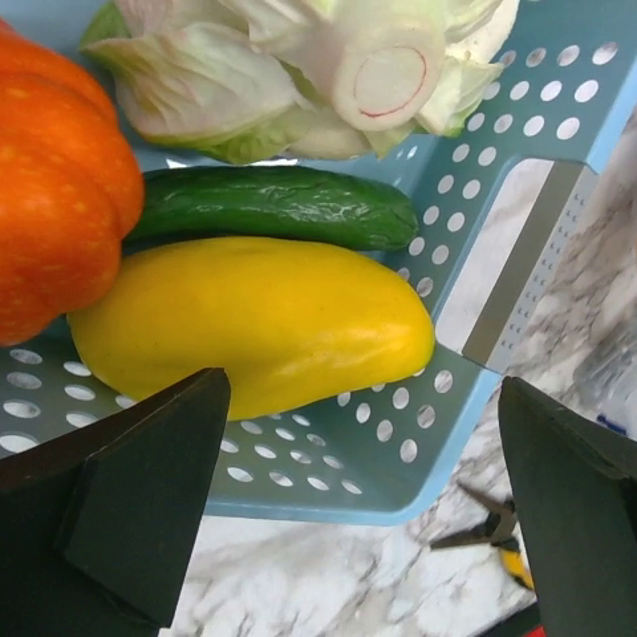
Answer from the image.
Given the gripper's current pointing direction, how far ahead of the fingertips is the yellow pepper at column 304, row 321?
0.020m
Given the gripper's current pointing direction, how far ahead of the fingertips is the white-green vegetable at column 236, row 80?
0.051m
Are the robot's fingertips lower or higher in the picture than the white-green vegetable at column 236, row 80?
lower
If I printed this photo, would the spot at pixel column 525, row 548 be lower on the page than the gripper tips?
yep
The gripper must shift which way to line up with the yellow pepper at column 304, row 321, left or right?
left
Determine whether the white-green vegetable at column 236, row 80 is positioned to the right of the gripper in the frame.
nope
